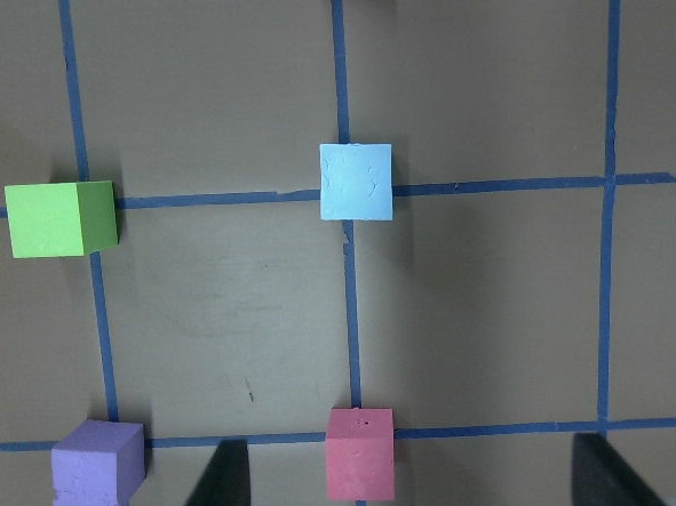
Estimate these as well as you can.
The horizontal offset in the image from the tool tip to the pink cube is 1.7 centimeters left.
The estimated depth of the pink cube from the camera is 47.7 centimeters.
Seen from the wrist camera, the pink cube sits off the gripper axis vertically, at 15.3 centimeters down.
